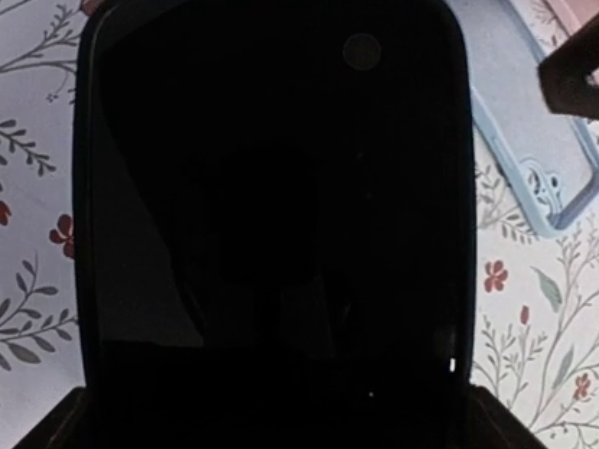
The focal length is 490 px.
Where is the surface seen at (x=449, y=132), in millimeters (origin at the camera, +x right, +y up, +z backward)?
(29, 17, -89)

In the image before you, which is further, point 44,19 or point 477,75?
point 477,75

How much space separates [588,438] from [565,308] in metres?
0.09

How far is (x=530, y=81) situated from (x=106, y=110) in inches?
10.15

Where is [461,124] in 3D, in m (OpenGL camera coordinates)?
(0.031, 0.019, -0.090)

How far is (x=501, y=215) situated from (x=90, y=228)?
0.699ft

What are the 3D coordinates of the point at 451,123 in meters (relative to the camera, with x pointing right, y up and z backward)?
(0.029, 0.019, -0.089)

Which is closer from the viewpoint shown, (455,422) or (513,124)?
(455,422)

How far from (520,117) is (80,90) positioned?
243mm

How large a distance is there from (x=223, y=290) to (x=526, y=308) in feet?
0.67

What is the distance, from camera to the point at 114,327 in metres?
0.09

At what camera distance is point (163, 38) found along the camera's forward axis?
0.273ft

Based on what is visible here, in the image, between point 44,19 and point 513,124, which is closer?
point 44,19

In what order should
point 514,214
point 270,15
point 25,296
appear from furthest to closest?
point 514,214, point 25,296, point 270,15

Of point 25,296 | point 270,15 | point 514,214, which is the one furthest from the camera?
point 514,214

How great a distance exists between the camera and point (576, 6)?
28.9 centimetres

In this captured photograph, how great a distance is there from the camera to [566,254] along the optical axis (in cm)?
25.4

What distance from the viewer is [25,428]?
163mm

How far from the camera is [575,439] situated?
24.0 centimetres

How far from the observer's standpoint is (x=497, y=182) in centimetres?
24.5

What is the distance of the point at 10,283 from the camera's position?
0.17 m

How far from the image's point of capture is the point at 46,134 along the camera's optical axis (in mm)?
181

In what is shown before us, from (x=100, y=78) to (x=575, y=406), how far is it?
28.6cm
